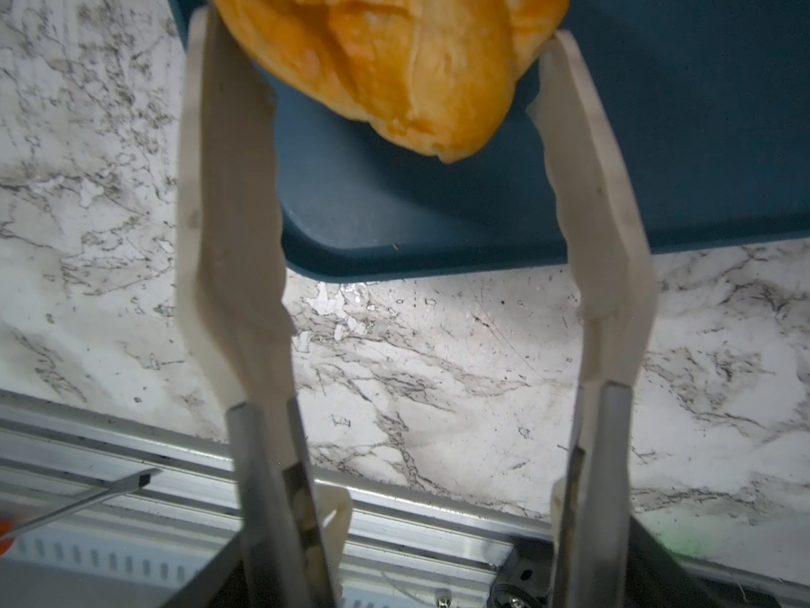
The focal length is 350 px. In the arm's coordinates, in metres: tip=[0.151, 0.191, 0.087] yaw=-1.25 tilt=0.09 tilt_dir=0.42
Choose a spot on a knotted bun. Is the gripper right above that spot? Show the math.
Knotted bun: pixel (395, 70)
Where the gripper would land: (444, 346)
Error right in the image: about -0.011 m
Error up in the image: about 0.099 m
Image right, in the arm's axes = (cos(yaw), sin(yaw)) = (cos(-1.25), sin(-1.25)) = (0.315, -0.949)
Image up, in the arm's axes = (-sin(yaw), cos(yaw)) = (0.949, 0.315)
Move = error right * image right + error up * image up = -0.011 * (0.315, -0.949) + 0.099 * (0.949, 0.315) = (0.090, 0.042) m
New position = tip + move = (0.151, 0.191) + (0.090, 0.042) = (0.241, 0.233) m
Distance to move = sqrt(0.090^2 + 0.042^2) = 0.099 m
Lined up (within 0.02 m)? 0.099 >= 0.02, so no
